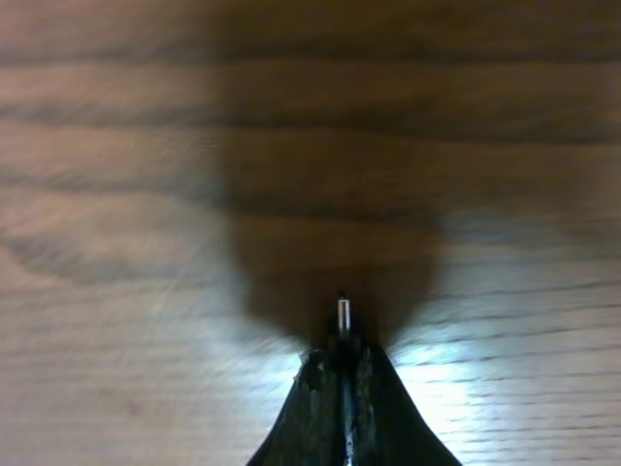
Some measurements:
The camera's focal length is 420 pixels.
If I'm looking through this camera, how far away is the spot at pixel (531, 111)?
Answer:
The spot at pixel (531, 111) sits about 73 mm away.
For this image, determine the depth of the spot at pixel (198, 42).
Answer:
Around 77 mm.
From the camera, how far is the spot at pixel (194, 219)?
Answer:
Close to 89 mm.
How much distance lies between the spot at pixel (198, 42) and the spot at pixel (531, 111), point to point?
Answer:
Roughly 61 mm in a straight line.
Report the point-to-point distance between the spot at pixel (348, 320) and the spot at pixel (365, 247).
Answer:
Close to 18 mm.
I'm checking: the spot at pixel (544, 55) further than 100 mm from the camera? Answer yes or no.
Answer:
no
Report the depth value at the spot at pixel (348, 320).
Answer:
It's about 93 mm away.
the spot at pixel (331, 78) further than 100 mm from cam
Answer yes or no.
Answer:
no
